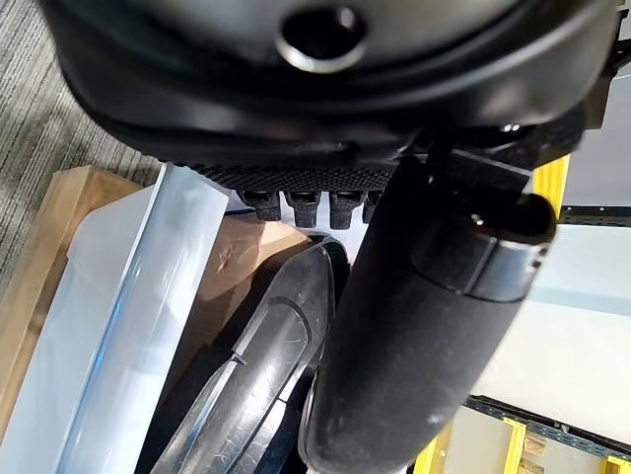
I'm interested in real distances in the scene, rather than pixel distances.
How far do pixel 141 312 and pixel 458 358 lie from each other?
149 millimetres

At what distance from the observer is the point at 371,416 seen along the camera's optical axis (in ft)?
0.252

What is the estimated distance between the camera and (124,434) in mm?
142

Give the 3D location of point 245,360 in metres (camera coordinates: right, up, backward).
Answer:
(-0.069, -0.086, -0.238)

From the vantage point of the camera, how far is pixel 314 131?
0.169ft

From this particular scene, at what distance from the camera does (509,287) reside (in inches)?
2.19

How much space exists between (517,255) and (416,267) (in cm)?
1.7

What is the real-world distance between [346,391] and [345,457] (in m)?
0.023

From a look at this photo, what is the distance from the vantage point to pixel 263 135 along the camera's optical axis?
0.173 ft

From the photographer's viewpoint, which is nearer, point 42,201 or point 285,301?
point 285,301

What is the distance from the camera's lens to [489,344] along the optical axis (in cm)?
6.3

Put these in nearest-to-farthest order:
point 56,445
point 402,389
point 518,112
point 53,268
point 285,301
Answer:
1. point 518,112
2. point 402,389
3. point 56,445
4. point 285,301
5. point 53,268

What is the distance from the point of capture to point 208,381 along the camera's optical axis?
0.214 m

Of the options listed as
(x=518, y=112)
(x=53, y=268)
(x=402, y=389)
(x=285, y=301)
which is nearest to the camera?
(x=518, y=112)

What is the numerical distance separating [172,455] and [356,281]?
0.661 feet

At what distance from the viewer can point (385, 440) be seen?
0.262 feet

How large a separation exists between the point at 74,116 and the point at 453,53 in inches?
23.44

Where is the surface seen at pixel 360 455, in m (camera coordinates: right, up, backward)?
(0.008, -0.056, -0.084)

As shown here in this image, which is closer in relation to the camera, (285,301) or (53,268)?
(285,301)

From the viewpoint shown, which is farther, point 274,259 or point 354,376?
point 274,259

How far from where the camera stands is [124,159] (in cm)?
49.6

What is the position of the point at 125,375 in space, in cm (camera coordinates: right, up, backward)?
(-10.0, -5.9, -14.5)
